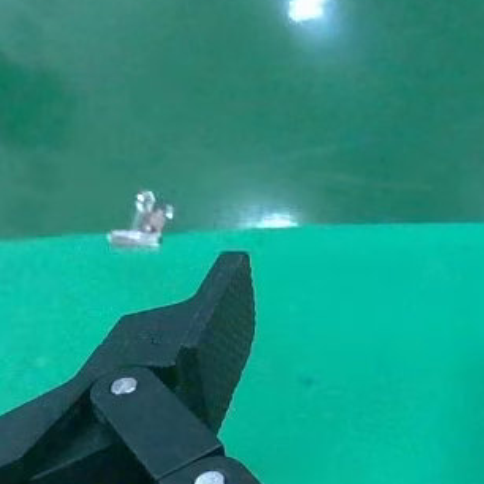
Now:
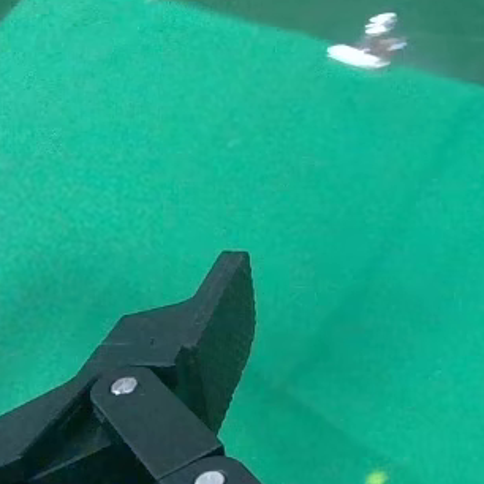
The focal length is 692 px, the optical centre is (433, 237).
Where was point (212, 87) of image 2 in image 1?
[9, 312]
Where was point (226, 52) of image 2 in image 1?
[14, 274]
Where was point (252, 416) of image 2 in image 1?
out of view
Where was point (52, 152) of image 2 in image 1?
out of view
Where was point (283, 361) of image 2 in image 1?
out of view
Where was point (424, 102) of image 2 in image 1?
[203, 260]
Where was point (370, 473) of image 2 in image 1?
out of view
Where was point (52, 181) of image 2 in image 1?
out of view
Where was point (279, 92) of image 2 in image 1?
[73, 295]
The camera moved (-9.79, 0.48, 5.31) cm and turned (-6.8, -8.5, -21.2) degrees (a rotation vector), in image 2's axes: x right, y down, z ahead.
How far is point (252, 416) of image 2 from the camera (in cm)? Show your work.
Match in image 1: out of view, so can't triangulate
Depth ~ 61.0 cm
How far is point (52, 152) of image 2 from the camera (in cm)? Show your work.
Match in image 1: out of view, so can't triangulate
Depth ~ 89.5 cm
